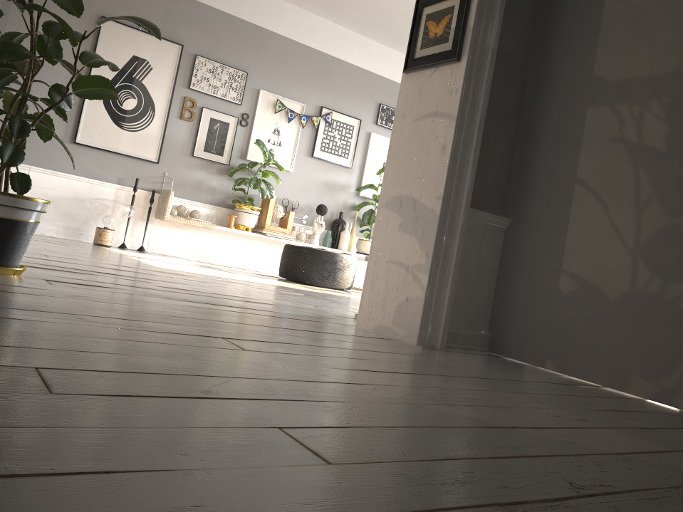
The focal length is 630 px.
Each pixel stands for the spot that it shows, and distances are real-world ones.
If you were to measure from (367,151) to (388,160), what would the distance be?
193 inches

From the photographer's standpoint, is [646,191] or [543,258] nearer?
[646,191]

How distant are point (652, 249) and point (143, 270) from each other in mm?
2800

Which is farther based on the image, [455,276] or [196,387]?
[455,276]

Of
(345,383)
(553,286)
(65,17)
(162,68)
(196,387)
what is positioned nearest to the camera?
(196,387)

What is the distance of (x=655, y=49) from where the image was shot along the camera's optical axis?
2331 mm

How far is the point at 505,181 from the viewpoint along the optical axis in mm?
2787

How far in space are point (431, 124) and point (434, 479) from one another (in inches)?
77.5

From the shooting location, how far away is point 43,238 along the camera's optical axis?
530 cm

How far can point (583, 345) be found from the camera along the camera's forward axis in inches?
94.9

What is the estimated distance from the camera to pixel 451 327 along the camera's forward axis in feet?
8.78

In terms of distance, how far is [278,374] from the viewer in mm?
1432

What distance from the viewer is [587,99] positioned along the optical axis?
8.35ft

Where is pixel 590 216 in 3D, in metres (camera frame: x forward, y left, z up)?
(2.46, -0.98, 0.16)

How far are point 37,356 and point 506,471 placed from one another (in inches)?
33.7

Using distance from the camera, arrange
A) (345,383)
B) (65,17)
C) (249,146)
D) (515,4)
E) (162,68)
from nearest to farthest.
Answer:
(345,383), (515,4), (65,17), (162,68), (249,146)

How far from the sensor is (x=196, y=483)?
73 cm

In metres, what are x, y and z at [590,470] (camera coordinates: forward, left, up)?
(1.11, -0.43, -0.37)

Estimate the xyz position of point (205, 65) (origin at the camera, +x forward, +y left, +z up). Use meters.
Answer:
(6.44, 1.41, 1.97)

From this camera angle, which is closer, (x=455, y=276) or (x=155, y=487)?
(x=155, y=487)

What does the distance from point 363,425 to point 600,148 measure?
1815mm

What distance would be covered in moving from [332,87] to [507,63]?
483 cm

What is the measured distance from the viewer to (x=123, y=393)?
1.05 meters
